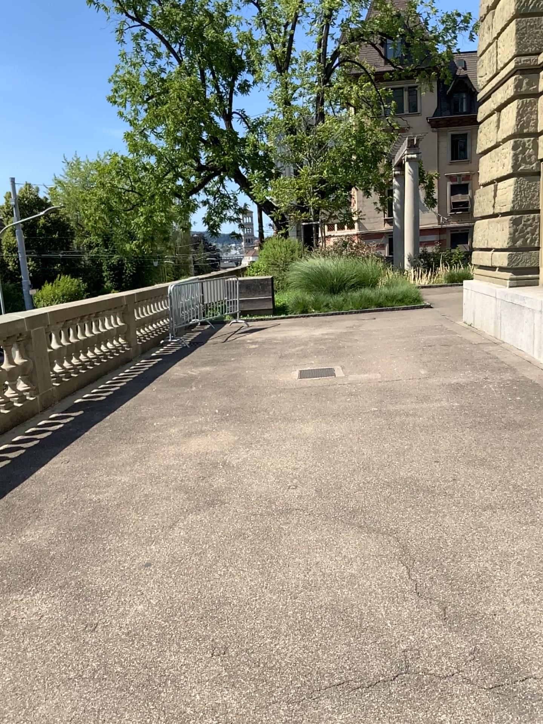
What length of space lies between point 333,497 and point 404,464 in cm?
69

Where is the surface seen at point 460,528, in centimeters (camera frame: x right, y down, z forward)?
(99, 91, 314)

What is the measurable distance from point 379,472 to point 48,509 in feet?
7.15

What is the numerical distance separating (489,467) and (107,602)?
2474 millimetres

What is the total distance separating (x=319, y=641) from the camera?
2369 millimetres

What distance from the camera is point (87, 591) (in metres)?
2.91

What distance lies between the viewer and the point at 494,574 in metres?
2.71

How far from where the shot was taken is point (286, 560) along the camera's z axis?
302 cm

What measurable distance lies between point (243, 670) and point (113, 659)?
0.55 m

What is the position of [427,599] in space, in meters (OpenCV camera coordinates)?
(0.67, 1.05, 2.58)

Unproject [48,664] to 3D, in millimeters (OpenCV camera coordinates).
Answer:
(-877, 1226, 2385)

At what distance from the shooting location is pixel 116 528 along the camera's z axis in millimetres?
3537

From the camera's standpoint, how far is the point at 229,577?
2912mm

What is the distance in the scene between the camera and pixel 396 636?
2.36m

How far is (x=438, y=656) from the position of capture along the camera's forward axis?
2.23 metres

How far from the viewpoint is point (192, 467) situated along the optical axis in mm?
4453
